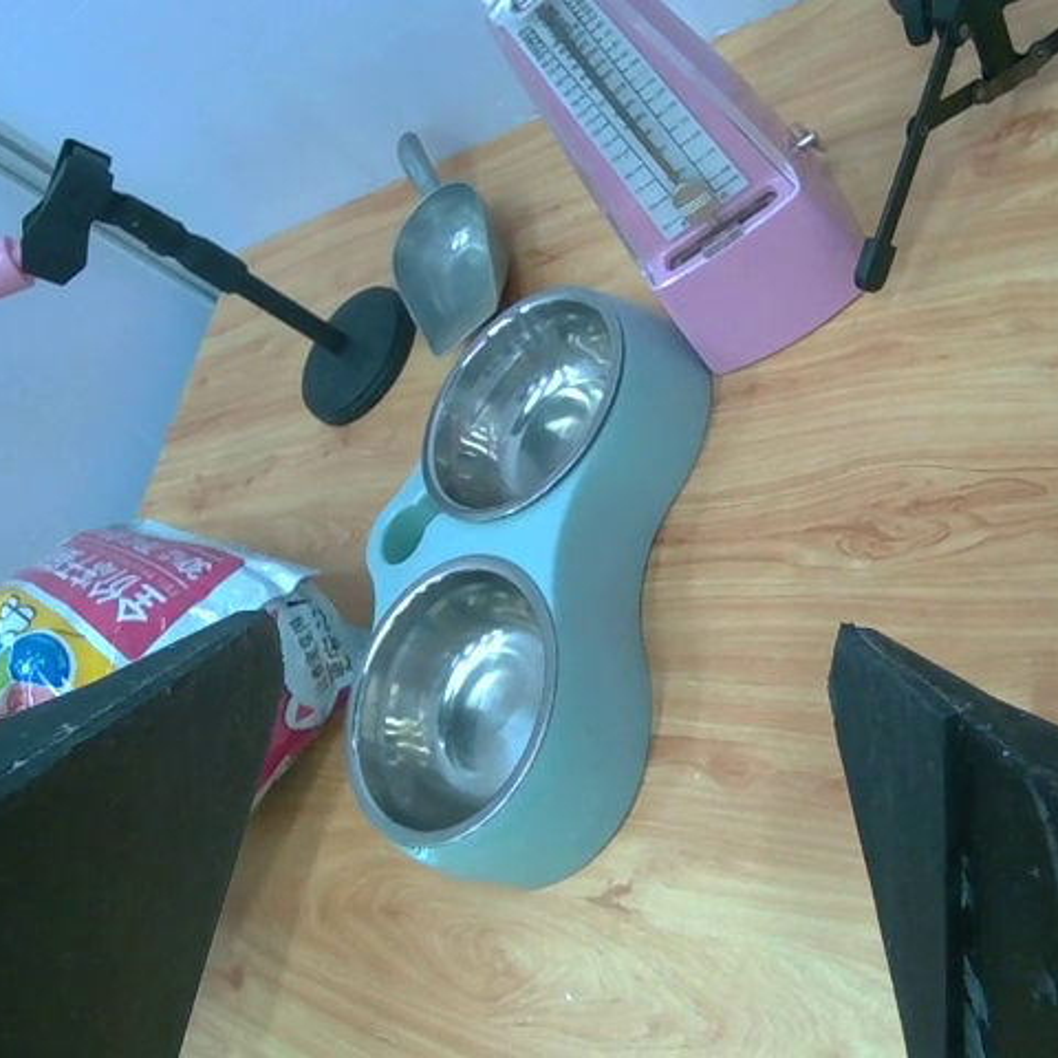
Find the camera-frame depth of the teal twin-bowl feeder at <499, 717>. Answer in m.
It's about 0.466 meters away.
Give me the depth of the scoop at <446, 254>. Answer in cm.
It's 62.1 centimeters away.
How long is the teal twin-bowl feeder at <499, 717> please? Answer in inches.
About 11.2 inches, I think.
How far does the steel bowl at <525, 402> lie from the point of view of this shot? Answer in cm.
Maybe 51.6 centimeters.
